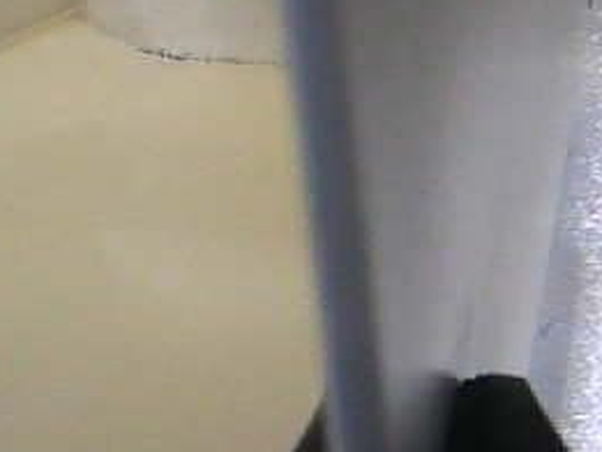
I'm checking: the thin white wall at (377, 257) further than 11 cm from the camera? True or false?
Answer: False.
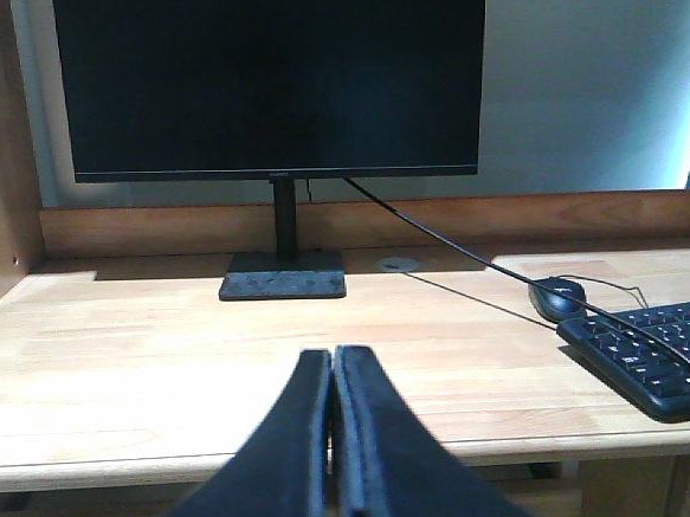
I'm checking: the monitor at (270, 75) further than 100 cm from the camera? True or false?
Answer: False.
